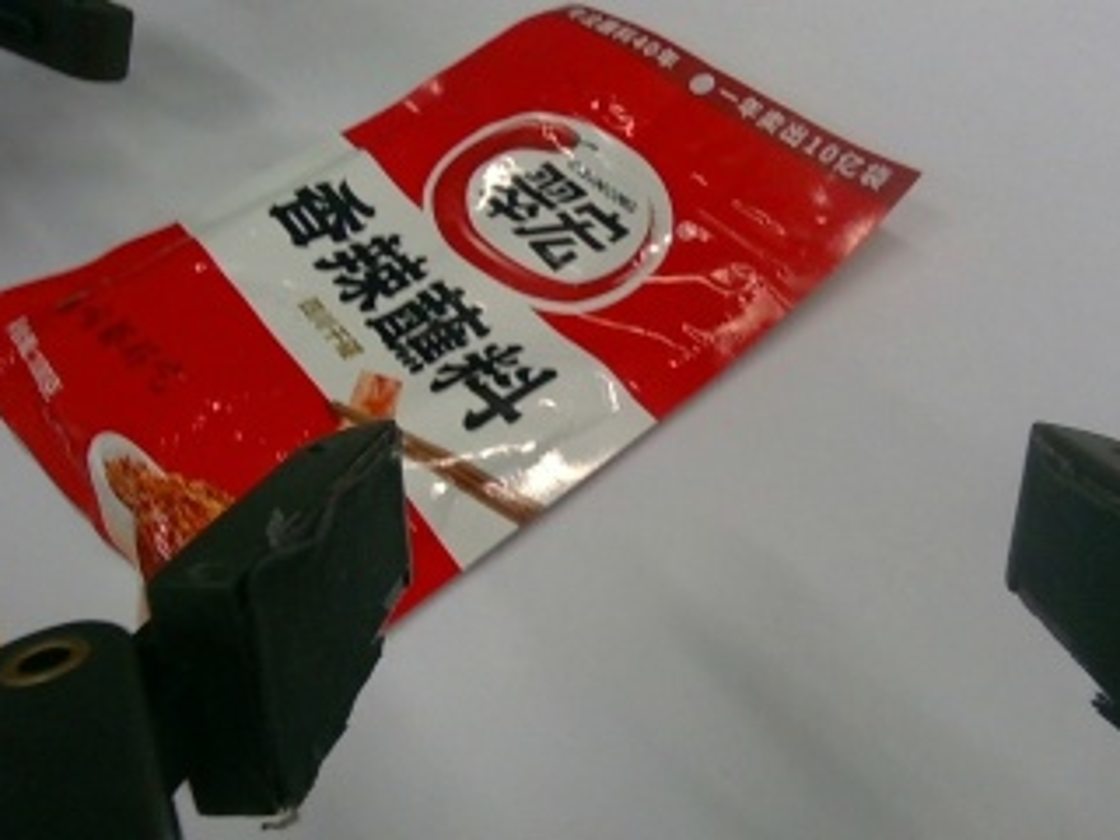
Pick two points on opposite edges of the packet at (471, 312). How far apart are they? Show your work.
Physical size ~ 22.2 cm
Endpoints: (78, 504), (833, 137)
Size in the image = sqrt((833 - 78)**2 + (504 - 137)**2) = 839 px
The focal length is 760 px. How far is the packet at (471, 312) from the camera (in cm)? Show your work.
Depth = focal length * physical size / size in the image = 760 * 22.2 / 839 = 20.1 cm
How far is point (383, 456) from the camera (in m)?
0.088
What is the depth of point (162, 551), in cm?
16.3
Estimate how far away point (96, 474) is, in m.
0.175
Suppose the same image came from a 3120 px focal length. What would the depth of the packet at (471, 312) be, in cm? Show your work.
Depth = focal length * physical size / size in the image = 3120 * 22.2 / 839 = 82.6 cm
